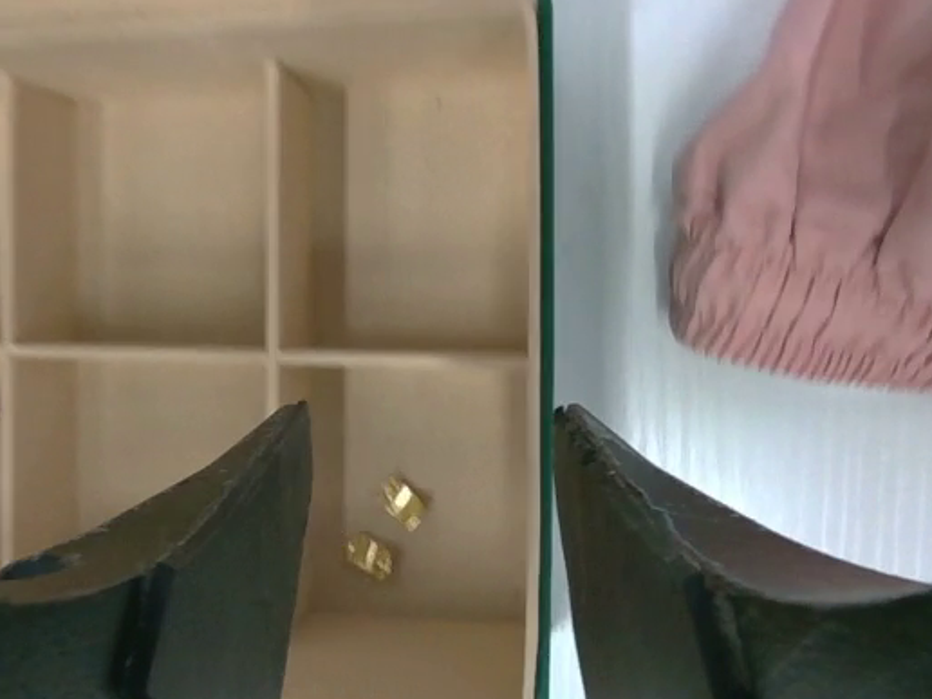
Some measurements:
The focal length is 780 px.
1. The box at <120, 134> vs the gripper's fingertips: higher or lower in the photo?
The box at <120, 134> is higher in the photo.
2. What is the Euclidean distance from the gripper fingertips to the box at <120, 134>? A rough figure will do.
It measures 0.16 m.
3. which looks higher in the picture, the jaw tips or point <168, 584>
The jaw tips are higher in the picture.
